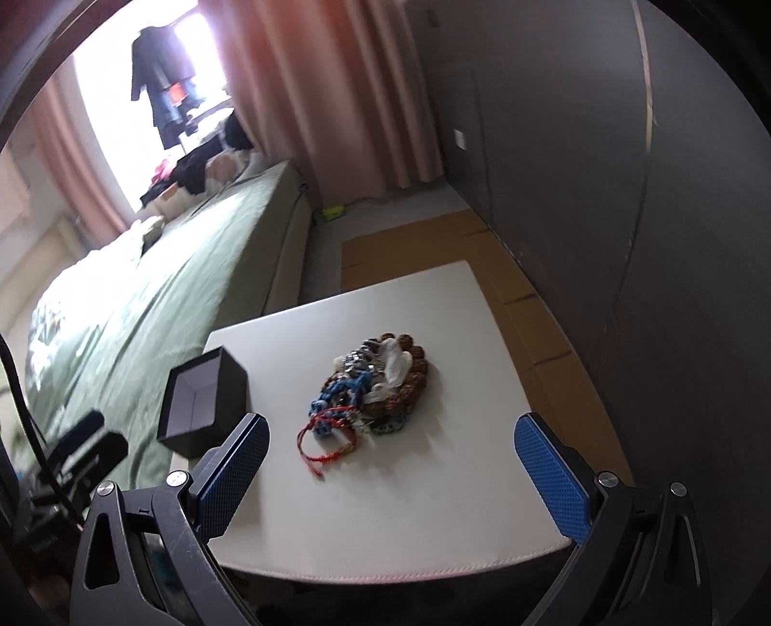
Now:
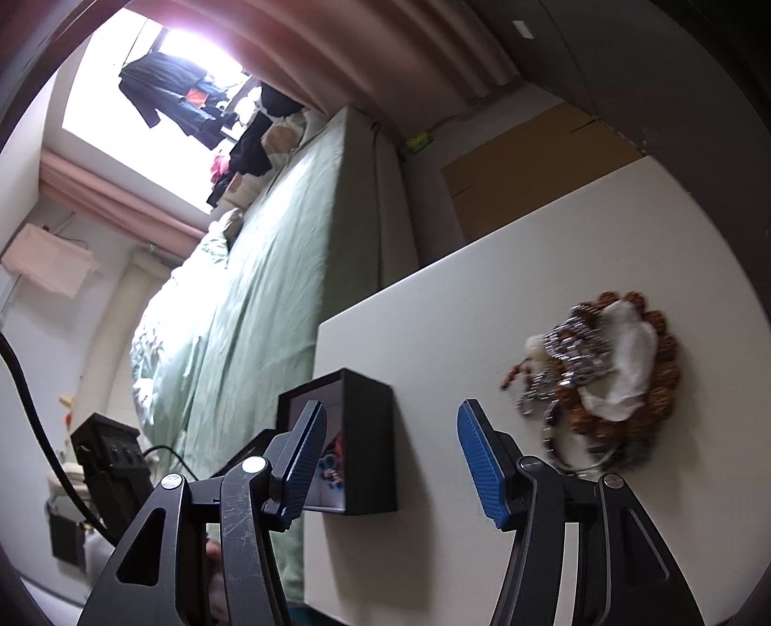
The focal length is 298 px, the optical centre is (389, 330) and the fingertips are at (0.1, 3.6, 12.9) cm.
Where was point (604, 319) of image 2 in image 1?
[381, 348]
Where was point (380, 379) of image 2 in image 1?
[243, 365]
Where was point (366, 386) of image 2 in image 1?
[234, 368]
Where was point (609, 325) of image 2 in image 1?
[384, 351]
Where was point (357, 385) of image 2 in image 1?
[228, 365]
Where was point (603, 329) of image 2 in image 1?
[380, 354]
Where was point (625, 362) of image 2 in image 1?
[388, 372]
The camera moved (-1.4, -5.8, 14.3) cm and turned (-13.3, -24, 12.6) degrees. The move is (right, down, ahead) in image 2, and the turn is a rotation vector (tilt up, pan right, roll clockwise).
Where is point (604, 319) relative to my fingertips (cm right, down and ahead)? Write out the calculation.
In image 1: (381, 348)
Lens distortion: too large to triangulate
Depth by eye: about 14.3 cm
Right of the camera: about 12.8 cm
Down from the camera: about -0.7 cm
Offset = (right, down, depth) - fingertips = (12.8, -0.7, 14.3) - (0.1, 3.6, 12.9) = (12.7, -4.3, 1.4) cm
If I closed now, would that point be between the fingertips? no
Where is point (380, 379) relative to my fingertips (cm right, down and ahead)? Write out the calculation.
In image 1: (243, 365)
Lens distortion: too large to triangulate
Depth by eye: about 28.1 cm
Right of the camera = (x - centre x) * depth / focal length = (380 - 389) * 28.1 / 298 = -0.8 cm
Down from the camera = (y - centre y) * depth / focal length = (379 - 330) * 28.1 / 298 = 4.6 cm
Offset = (right, down, depth) - fingertips = (-0.8, 4.6, 28.1) - (0.1, 3.6, 12.9) = (-0.9, 1.0, 15.2) cm
If I closed now, would that point be between the fingertips? no
